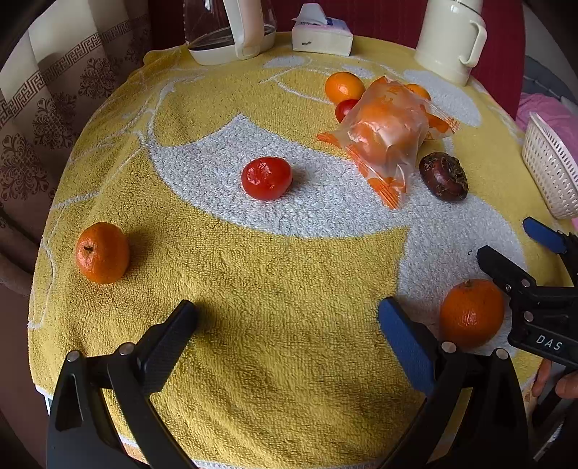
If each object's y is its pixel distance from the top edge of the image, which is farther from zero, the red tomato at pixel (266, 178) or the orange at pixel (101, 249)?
the orange

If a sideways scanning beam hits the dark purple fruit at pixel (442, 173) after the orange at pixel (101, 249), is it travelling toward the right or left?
right

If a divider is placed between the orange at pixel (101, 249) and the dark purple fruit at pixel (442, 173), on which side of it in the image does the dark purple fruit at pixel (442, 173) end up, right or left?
right

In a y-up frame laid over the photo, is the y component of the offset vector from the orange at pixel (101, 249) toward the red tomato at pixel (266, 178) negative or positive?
positive

